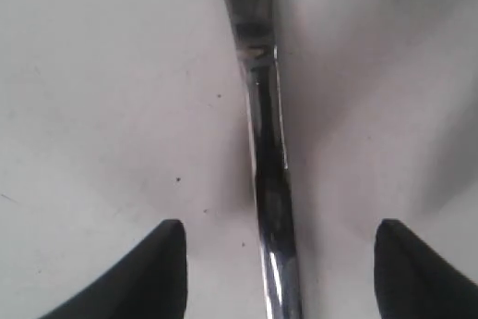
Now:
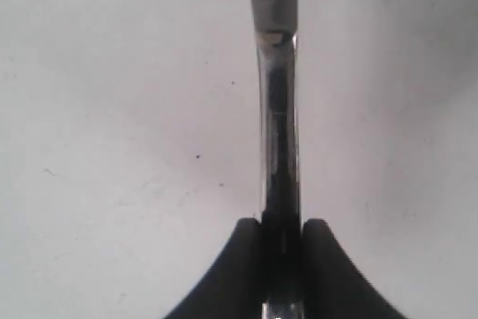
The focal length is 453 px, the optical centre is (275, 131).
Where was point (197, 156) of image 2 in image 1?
[178, 179]
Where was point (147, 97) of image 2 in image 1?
[118, 112]
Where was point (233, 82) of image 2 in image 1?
[217, 96]
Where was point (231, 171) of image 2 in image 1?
[216, 196]
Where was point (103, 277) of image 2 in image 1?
hidden
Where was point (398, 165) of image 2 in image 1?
[404, 190]
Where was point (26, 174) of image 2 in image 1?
out of view
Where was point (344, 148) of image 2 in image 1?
[345, 170]
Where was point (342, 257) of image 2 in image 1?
on the gripper
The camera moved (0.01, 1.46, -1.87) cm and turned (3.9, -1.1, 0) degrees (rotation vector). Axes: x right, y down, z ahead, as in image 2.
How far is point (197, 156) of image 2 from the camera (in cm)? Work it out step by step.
Match in image 1: (178, 179)
Lens distortion: small
Without the rotation = (178, 179) rotated by (-3.9, 1.1, 0) degrees = (186, 210)
Parallax in y = 210 - 156 = 54 px
Pixels from centre = 210 - 131 = 79 px
Depth = (focal length * move down - pixels from centre * move ahead) / parallax = (453 * 1.46 - 79 * (-1.87)) / 54 = (661.38 - (-147.73)) / 54 = 809.11 / 54 = 15.0 cm
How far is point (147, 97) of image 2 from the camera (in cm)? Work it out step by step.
Match in image 1: (118, 112)
Lens distortion: small
Without the rotation = (118, 112) rotated by (-3.9, 1.1, 0) degrees = (128, 143)
Parallax in y = 143 - 97 = 46 px
Pixels from centre = 143 - 131 = 12 px
Depth = (focal length * move down - pixels from centre * move ahead) / parallax = (453 * 1.46 - 12 * (-1.87)) / 46 = (661.38 - (-22.44)) / 46 = 683.82 / 46 = 14.9 cm
